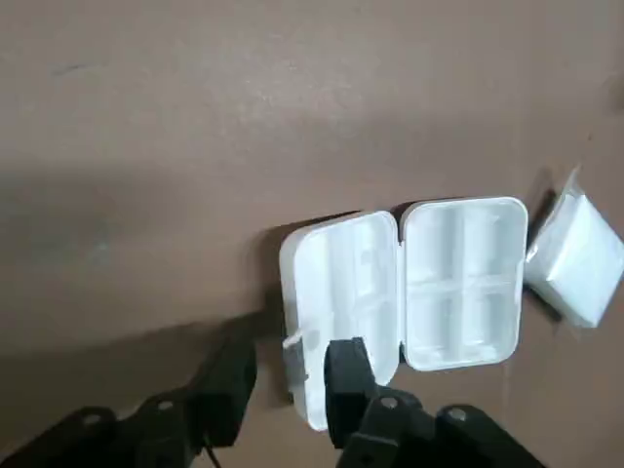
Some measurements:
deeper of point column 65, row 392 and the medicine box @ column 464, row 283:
The medicine box @ column 464, row 283
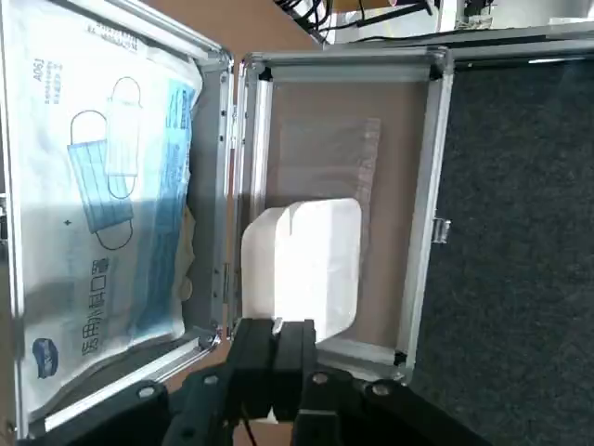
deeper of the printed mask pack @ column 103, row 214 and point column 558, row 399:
Point column 558, row 399
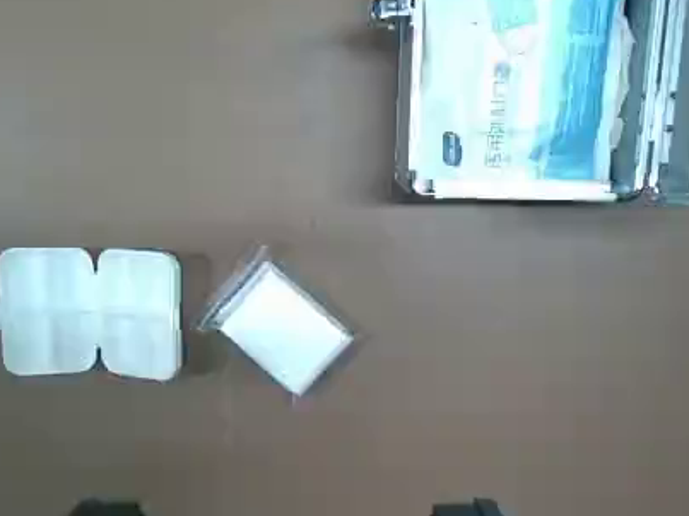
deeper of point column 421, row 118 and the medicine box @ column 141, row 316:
The medicine box @ column 141, row 316
